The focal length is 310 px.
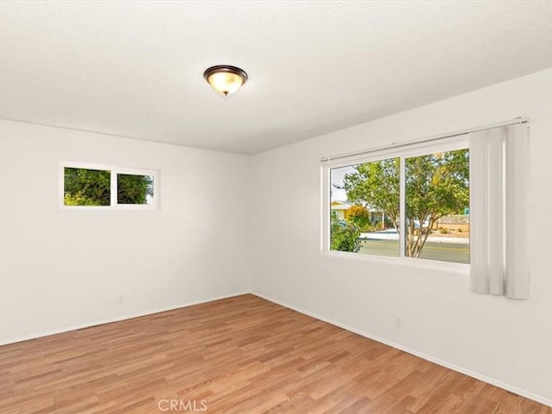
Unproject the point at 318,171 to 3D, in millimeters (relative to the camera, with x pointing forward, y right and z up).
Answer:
(4203, 576, 491)

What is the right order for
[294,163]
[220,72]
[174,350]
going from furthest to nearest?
[294,163] → [174,350] → [220,72]

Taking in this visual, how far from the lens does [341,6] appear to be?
1571 mm

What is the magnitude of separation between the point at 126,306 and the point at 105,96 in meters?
2.82

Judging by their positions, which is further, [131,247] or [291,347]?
[131,247]

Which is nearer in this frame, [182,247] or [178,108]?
[178,108]

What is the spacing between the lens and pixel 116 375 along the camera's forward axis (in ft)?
8.62

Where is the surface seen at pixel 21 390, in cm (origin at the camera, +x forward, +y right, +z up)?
(240, -207, -149)

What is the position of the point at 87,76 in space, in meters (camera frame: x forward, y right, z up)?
(2.28, -1.44, 1.00)

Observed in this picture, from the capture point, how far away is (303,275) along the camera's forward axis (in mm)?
4414

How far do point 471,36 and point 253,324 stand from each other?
355 centimetres

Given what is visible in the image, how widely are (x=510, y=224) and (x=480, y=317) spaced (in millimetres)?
832

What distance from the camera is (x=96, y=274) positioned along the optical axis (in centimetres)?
389

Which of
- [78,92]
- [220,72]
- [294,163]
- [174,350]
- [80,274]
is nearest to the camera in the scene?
[220,72]

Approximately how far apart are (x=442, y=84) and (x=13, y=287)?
4.80 metres

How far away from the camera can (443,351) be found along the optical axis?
2.90 meters

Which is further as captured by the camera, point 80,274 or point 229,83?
point 80,274

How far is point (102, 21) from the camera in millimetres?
1639

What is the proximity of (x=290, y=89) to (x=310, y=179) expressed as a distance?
6.02ft

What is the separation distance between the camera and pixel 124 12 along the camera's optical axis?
61.6 inches

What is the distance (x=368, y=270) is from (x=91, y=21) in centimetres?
334

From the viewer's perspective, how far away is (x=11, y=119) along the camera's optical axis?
10.7 ft

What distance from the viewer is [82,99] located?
2.74m
